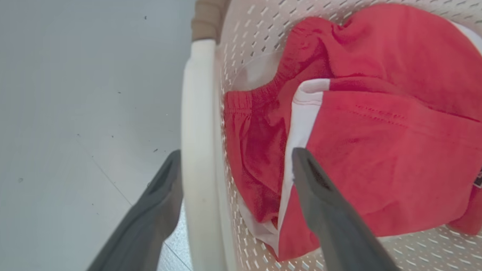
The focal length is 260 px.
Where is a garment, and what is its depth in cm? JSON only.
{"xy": [381, 95], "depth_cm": 15.5}
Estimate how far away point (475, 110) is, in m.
0.183
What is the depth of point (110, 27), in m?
0.234
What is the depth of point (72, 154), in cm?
22.8
